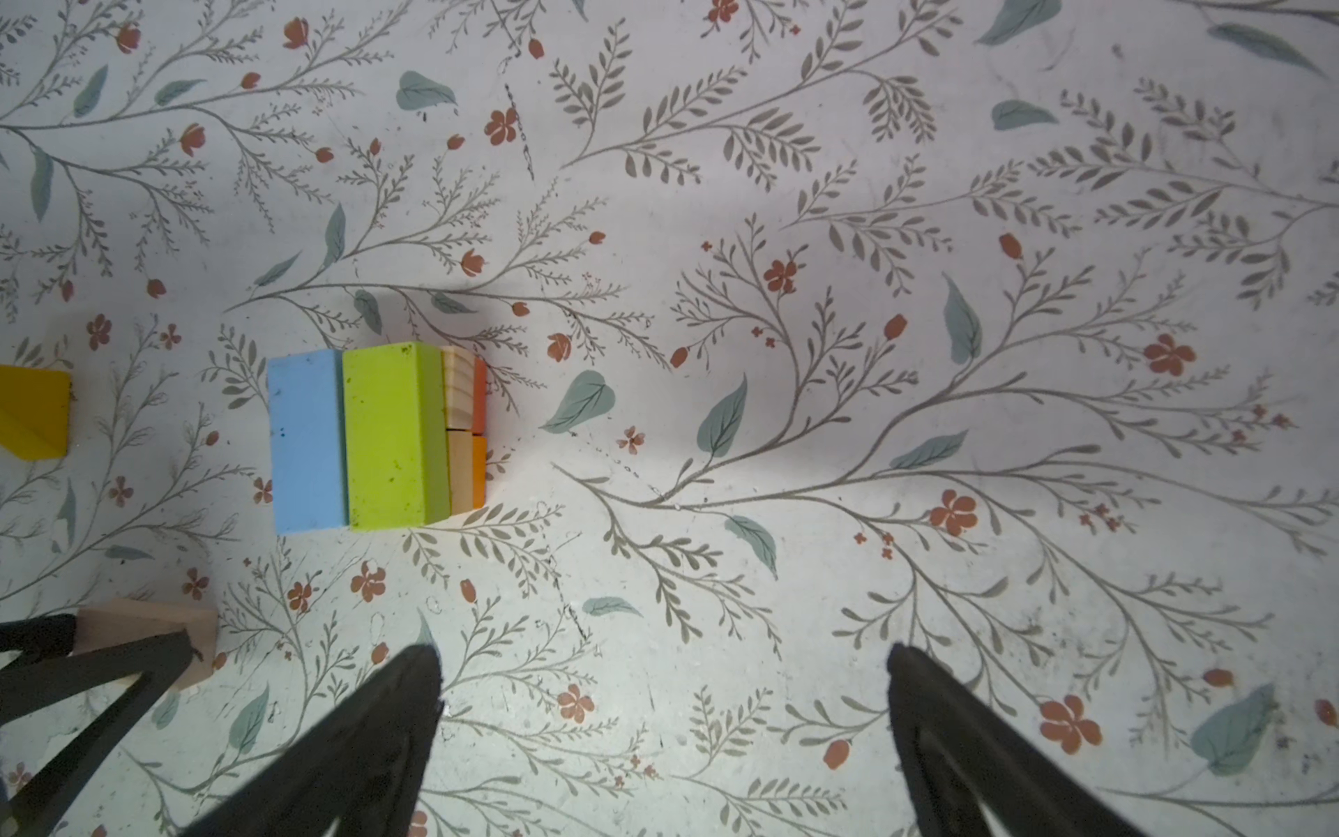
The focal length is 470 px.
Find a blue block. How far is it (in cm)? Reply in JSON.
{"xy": [304, 379], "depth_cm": 16.9}
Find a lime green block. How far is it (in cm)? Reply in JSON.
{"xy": [392, 376], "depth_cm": 16.3}
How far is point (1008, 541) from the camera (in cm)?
17.0
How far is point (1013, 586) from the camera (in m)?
0.169
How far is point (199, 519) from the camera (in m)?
0.225
